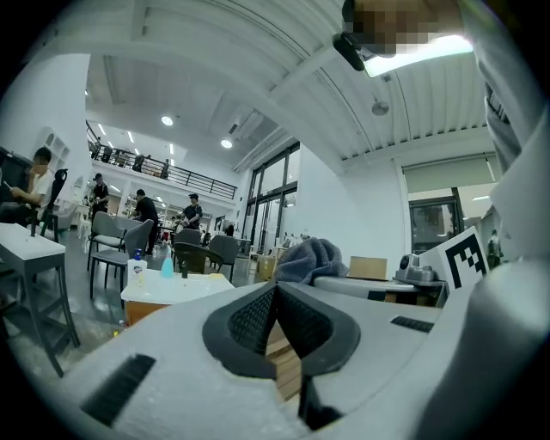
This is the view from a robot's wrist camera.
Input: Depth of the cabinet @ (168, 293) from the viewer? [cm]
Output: 48.9
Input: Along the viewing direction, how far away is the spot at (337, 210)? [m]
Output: 2.472
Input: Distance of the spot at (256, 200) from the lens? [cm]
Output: 538.7
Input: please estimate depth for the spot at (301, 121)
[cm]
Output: 153.7
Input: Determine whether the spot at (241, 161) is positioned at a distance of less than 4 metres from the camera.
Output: no
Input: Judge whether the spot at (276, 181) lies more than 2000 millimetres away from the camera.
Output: yes
